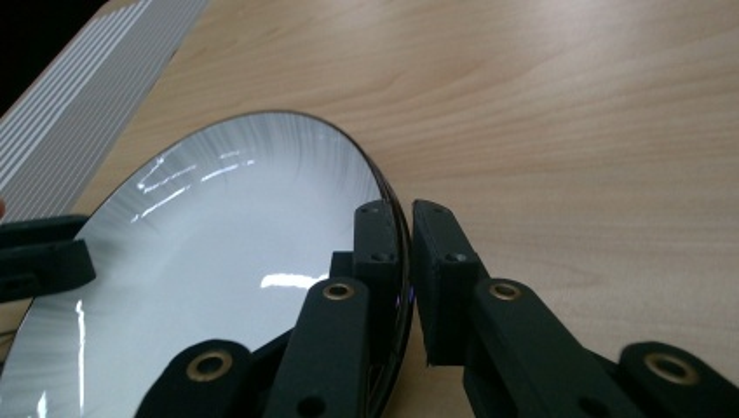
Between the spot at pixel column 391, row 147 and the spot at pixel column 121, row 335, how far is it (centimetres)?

16.7 centimetres

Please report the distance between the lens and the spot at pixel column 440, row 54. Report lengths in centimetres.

23.6 centimetres

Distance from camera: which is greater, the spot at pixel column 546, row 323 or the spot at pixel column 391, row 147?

the spot at pixel column 391, row 147

